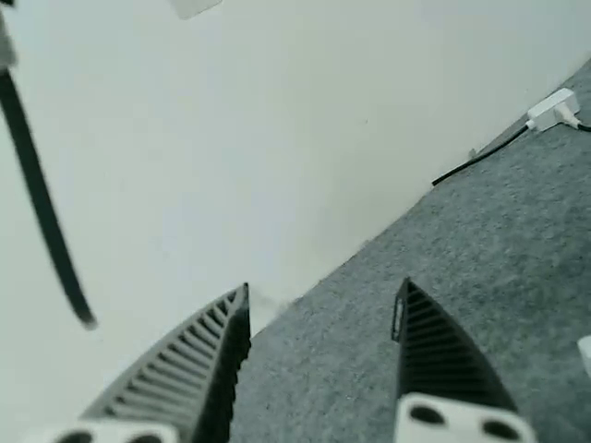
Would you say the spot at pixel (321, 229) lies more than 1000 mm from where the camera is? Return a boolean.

False

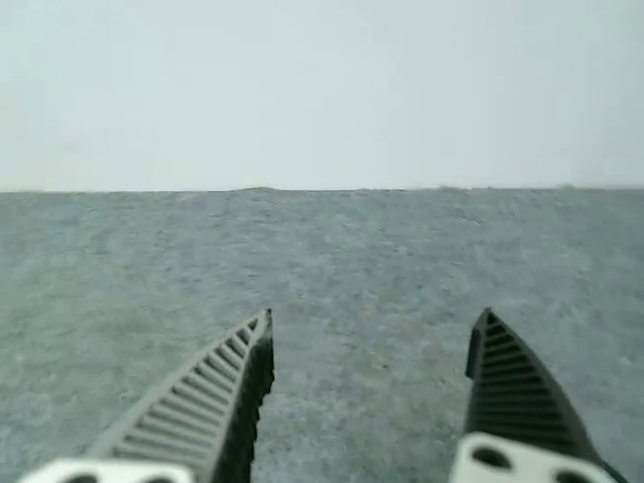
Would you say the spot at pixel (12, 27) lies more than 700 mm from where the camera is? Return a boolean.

False

